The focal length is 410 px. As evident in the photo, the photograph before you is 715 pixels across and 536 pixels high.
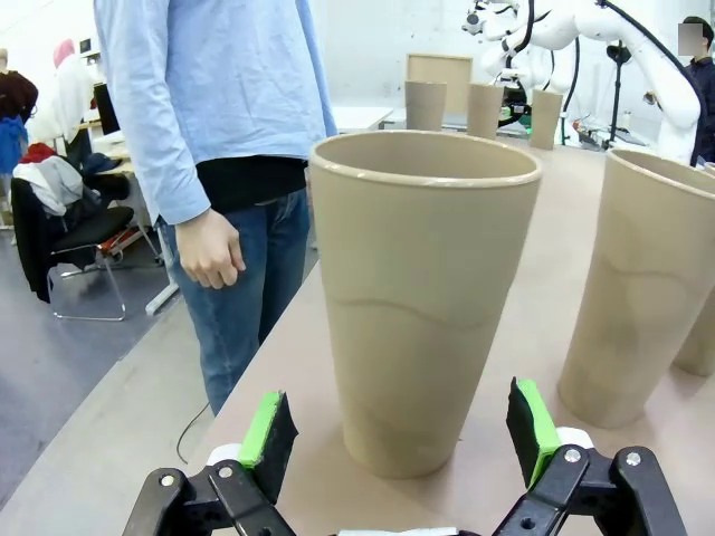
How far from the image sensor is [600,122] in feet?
8.433

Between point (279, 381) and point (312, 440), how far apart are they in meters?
0.053

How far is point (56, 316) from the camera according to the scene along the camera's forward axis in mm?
1770

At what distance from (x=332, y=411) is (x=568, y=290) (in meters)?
0.257

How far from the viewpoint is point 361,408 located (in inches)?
6.87

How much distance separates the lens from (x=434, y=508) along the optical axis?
0.175 metres

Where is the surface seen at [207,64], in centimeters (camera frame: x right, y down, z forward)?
(-22.0, -30.5, 50.2)

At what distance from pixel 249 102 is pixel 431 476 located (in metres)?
0.554

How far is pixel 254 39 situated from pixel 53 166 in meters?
1.982

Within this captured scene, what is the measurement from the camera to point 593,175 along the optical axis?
0.764 metres

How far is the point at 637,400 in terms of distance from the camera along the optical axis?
202mm

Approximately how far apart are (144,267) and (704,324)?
8.436 feet

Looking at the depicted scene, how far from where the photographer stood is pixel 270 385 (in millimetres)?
249

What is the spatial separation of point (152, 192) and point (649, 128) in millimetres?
3861

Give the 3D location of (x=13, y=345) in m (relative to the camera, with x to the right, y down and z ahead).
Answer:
(-1.783, 0.360, 1.520)

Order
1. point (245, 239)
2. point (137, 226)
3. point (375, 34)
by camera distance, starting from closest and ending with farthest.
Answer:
point (245, 239), point (137, 226), point (375, 34)

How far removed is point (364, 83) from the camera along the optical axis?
355.0 centimetres

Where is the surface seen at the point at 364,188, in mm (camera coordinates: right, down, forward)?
(2, -25, 116)

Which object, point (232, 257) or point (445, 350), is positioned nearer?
point (445, 350)

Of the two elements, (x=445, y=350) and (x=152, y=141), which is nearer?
(x=445, y=350)

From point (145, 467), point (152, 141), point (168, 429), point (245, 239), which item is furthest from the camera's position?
point (168, 429)

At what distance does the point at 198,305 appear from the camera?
72.5cm

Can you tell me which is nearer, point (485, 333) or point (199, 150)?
point (485, 333)
